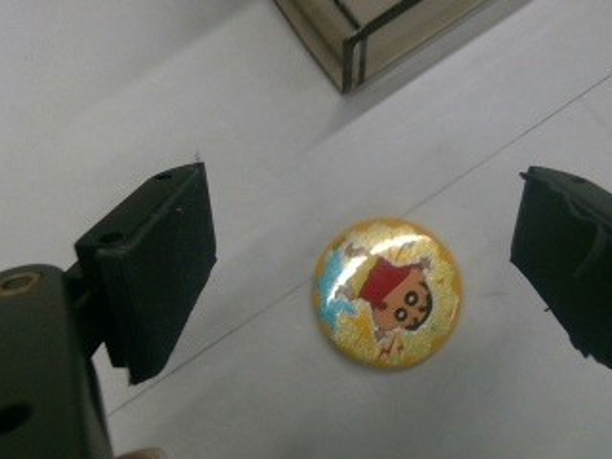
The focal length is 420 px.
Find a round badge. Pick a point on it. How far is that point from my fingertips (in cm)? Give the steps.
Where the fingertips would meet: at (355, 211), depth ≈ 10.8 cm
Round badge: at (385, 272), depth ≈ 12.3 cm
Ahead = object depth - fingertip depth = 12.3 - 10.8 = 1.5 cm
Right of the fingertips ≈ 1.0 cm
Down from the fingertips ≈ 1.7 cm
Straight-line distance = √(ahead² + right² + down²) = √(1.5² + 1.0² + 1.7²) = 2.5 cm
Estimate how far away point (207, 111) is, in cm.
14.0
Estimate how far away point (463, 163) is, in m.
0.134
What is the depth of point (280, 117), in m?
0.139
